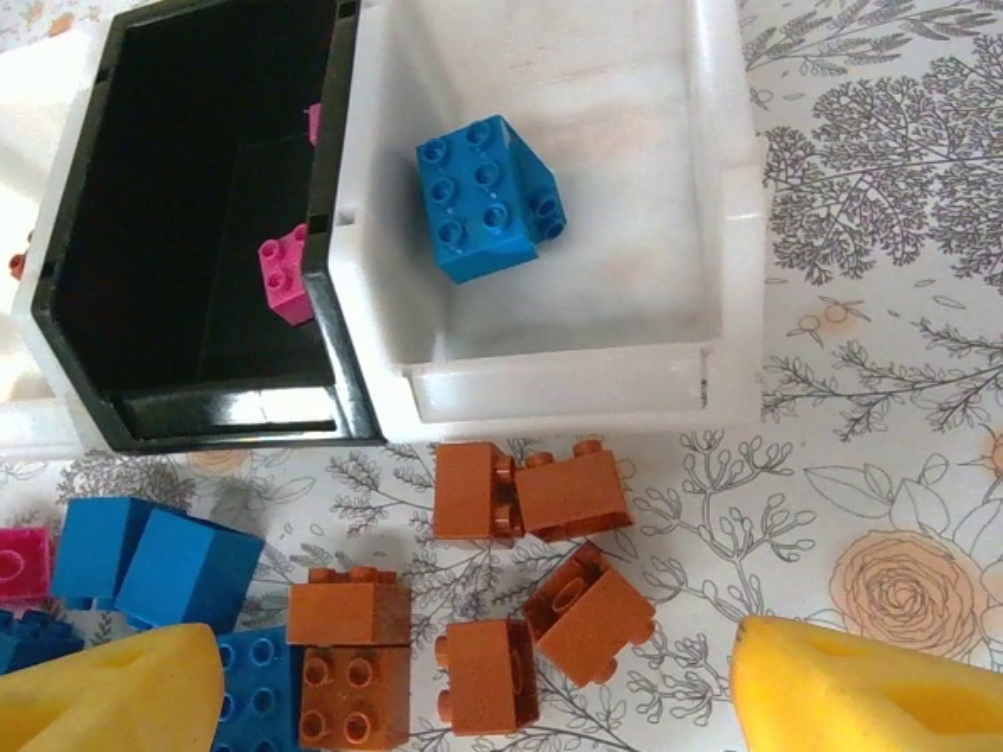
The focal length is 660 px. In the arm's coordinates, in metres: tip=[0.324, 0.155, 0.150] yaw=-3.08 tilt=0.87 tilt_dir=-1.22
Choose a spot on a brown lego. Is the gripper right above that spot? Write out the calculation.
Brown lego: at (585, 611)
Where the gripper would land: (594, 659)
Gap right in the image ~ 0.000 m
Gap up in the image ~ 0.012 m
Image right, in the arm's axes = (cos(yaw), sin(yaw)) = (cos(-3.08), sin(-3.08)) = (-0.998, -0.062)
Image up, in the arm's axes = (-sin(yaw), cos(yaw)) = (0.062, -0.998)
Move = gap right * image right + gap up * image up = 0.000 * (-0.998, -0.062) + 0.012 * (0.062, -0.998) = (0.001, -0.012) m
Goal = tip + move = (0.324, 0.155) + (0.001, -0.012) = (0.325, 0.143) m
Distance to move = sqrt(0.001**2 + (-0.012)**2) = 0.012 m
Lined up (within 0.02 m)? 0.012 < 0.02, so yes
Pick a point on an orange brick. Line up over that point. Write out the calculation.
Orange brick: at (356, 690)
Where the gripper would land: (594, 659)
Gap right in the image ~ -0.080 m
Gap up in the image ~ -0.008 m
Image right, in the arm's axes = (cos(yaw), sin(yaw)) = (cos(-3.08), sin(-3.08)) = (-0.998, -0.062)
Image up, in the arm's axes = (-sin(yaw), cos(yaw)) = (0.062, -0.998)
Move = gap right * image right + gap up * image up = -0.080 * (-0.998, -0.062) + (-0.008) * (0.062, -0.998) = (0.079, 0.013) m
Goal = tip + move = (0.324, 0.155) + (0.079, 0.013) = (0.403, 0.168) m
Distance to move = sqrt(0.079**2 + 0.013**2) = 0.080 m
Lined up before the move (within 0.02 m)? 0.080 >= 0.02, so no
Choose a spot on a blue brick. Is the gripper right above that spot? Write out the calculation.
Blue brick: at (491, 198)
Where the gripper would land: (594, 659)
Gap right in the image ~ -0.017 m
Gap up in the image ~ 0.143 m
Image right, in the arm's axes = (cos(yaw), sin(yaw)) = (cos(-3.08), sin(-3.08)) = (-0.998, -0.062)
Image up, in the arm's axes = (-sin(yaw), cos(yaw)) = (0.062, -0.998)
Move = gap right * image right + gap up * image up = -0.017 * (-0.998, -0.062) + 0.143 * (0.062, -0.998) = (0.026, -0.142) m
Goal = tip + move = (0.324, 0.155) + (0.026, -0.142) = (0.350, 0.013) m
Distance to move = sqrt(0.026**2 + (-0.142)**2) = 0.144 m
Lined up (within 0.02 m)? 0.144 >= 0.02, so no
